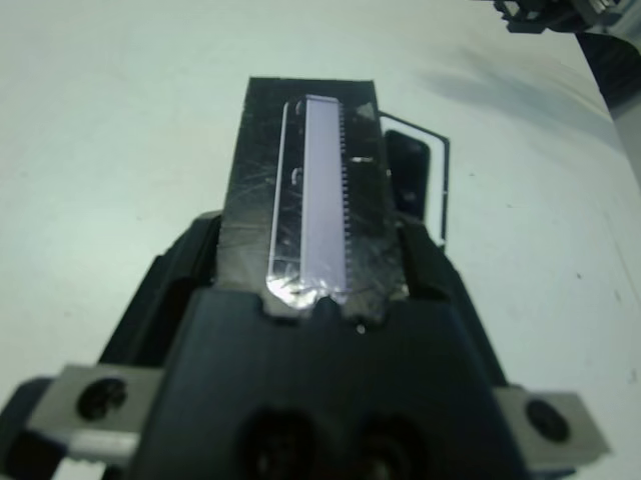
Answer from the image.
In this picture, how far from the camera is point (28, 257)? 0.119 meters
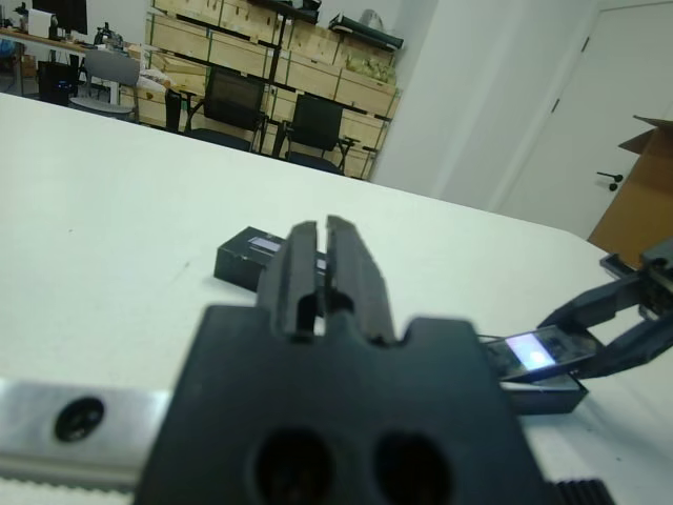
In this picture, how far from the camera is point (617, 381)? 0.262 meters
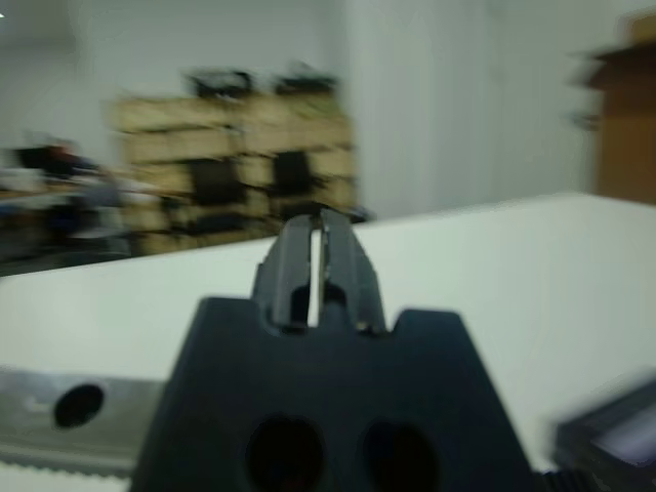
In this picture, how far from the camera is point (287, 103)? 2.542 meters
